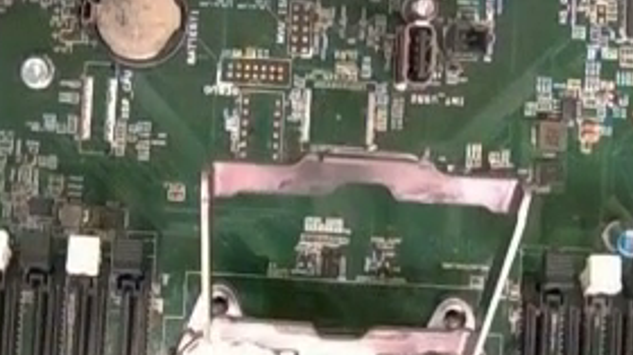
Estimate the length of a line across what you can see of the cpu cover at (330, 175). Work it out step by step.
Physical span ≈ 7.3 cm
Edge pixels: (211, 169), (516, 186)
Apparent span = √((516 - 211)² + (186 - 169)²) = 305 px
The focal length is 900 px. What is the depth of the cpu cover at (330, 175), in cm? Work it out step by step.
Depth = focal length × physical span / apparent span = 900 × 7.3 / 305 = 21.5 cm
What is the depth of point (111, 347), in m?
0.208
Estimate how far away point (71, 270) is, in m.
0.195
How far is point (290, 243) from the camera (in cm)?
21.3
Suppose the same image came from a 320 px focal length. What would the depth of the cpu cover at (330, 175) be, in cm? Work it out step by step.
Depth = focal length × physical span / apparent span = 320 × 7.3 / 305 = 7.7 cm
